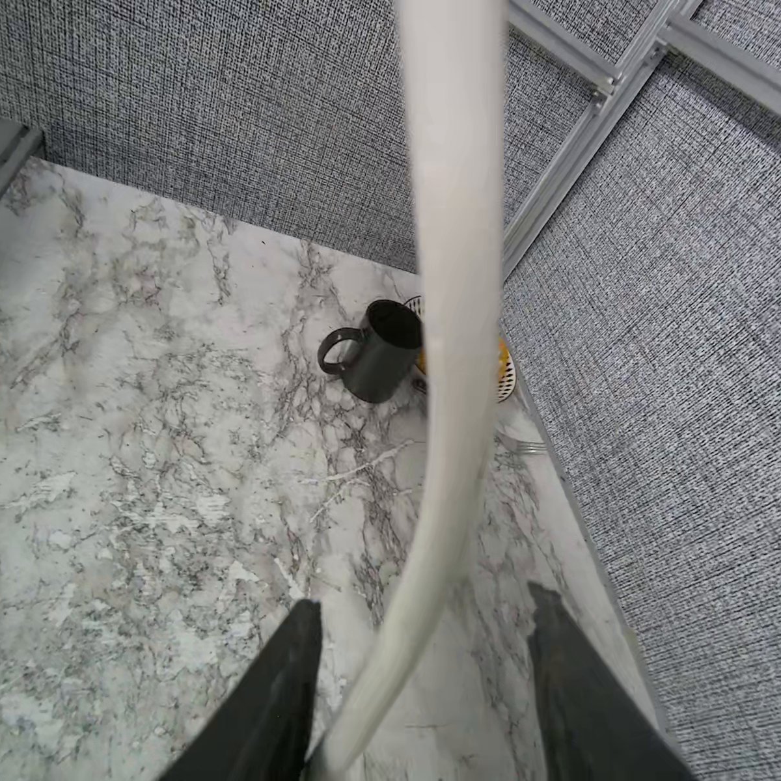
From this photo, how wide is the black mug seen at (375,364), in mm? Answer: Somewhere near 85 mm.
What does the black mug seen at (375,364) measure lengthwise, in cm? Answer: I'd say 12.0 cm.
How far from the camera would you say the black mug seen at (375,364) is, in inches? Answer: The depth is 20.4 in.
